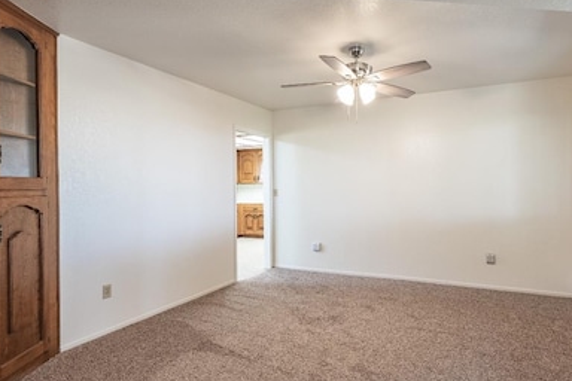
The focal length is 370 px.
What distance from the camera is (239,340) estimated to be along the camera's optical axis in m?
2.87

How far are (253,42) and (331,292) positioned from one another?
2648mm

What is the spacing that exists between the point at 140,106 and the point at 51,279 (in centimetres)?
157

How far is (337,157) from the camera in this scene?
4.84m

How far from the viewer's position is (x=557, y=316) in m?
2.94

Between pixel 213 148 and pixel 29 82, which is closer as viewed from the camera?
pixel 29 82

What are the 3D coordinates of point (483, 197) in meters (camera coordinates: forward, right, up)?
(3.87, 2.23, -0.07)

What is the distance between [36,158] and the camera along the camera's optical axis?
2.73 metres

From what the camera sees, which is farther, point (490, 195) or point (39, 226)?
point (490, 195)

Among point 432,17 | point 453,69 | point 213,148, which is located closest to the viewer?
point 432,17

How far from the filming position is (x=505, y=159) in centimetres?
373

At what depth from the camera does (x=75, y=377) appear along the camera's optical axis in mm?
2449

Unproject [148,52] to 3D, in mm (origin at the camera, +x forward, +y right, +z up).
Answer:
(3183, -1088, 1125)

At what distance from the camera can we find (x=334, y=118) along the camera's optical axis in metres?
4.84

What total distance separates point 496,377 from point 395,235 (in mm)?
2447

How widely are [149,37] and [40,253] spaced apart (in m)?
1.68

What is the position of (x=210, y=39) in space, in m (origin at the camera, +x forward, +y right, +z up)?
(2.82, -0.53, 1.12)

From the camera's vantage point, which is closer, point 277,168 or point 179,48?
point 179,48

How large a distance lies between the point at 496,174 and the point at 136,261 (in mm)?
3724

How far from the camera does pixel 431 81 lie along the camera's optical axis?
12.1 feet

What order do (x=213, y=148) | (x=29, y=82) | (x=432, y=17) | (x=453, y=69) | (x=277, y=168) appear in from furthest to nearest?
(x=277, y=168) → (x=213, y=148) → (x=453, y=69) → (x=29, y=82) → (x=432, y=17)

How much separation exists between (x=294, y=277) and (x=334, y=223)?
2.86 feet

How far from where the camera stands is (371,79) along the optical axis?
275cm
